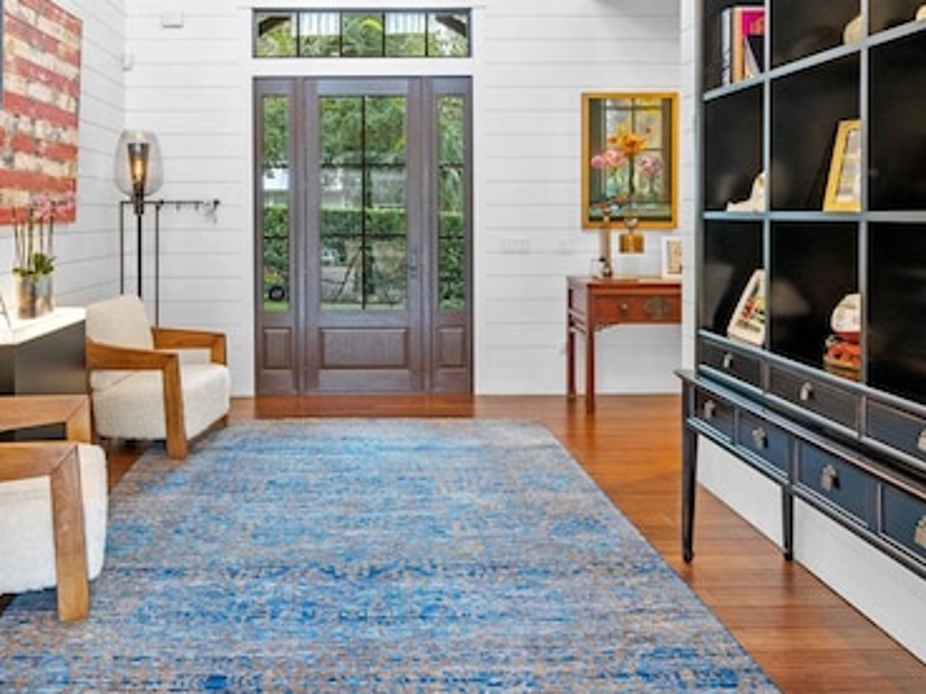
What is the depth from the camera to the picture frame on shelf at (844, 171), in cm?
266.4
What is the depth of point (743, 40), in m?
3.098
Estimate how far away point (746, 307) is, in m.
3.078
